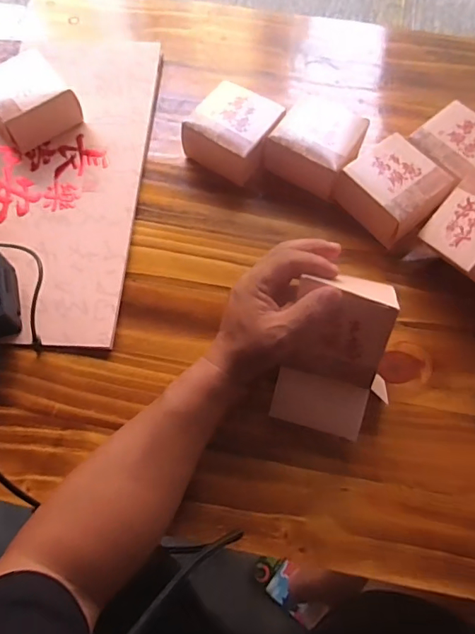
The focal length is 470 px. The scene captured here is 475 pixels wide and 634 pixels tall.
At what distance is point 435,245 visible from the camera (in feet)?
1.566

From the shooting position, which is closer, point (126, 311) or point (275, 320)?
point (275, 320)

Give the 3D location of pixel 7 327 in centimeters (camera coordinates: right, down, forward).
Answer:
(-23.5, 1.1, 48.0)

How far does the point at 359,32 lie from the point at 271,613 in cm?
113.4

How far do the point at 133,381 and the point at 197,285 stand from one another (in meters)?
0.123

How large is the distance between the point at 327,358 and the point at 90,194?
1.111ft

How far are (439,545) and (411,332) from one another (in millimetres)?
202

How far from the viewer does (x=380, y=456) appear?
1.465 ft

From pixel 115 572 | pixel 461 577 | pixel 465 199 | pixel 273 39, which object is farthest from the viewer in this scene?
pixel 273 39

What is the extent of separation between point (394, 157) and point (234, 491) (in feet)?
1.262

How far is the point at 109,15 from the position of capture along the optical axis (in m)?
0.678

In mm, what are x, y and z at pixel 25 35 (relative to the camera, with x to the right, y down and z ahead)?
(-300, -397, 663)

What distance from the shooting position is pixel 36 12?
693 millimetres

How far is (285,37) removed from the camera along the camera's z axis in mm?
655

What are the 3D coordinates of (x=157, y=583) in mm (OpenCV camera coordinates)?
(-110, 367, 649)

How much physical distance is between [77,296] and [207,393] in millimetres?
202

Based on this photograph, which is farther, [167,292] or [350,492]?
[167,292]

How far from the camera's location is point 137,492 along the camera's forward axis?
1.199 feet

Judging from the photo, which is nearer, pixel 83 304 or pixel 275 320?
pixel 275 320

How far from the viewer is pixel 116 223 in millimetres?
536

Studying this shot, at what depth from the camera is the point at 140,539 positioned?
0.374 m

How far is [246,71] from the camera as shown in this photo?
642 millimetres

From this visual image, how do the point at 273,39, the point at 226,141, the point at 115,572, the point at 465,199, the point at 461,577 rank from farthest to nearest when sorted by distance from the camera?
the point at 273,39 → the point at 226,141 → the point at 465,199 → the point at 461,577 → the point at 115,572
